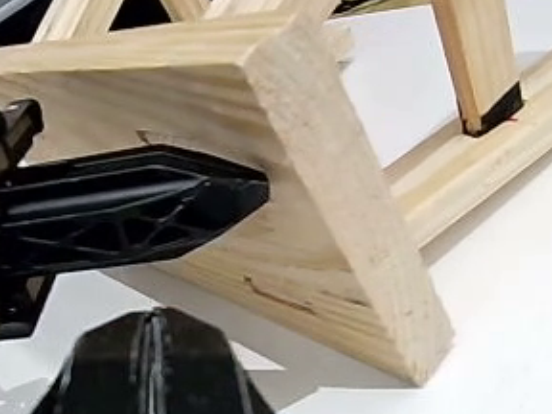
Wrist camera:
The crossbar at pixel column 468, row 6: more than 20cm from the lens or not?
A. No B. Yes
B
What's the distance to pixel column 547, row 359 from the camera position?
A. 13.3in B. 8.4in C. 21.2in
B
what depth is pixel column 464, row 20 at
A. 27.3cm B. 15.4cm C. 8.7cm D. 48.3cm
A
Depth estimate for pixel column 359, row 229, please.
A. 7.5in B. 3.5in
A
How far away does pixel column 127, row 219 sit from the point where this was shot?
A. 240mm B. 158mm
B
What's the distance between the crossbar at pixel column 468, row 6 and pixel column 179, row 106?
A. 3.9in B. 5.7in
B
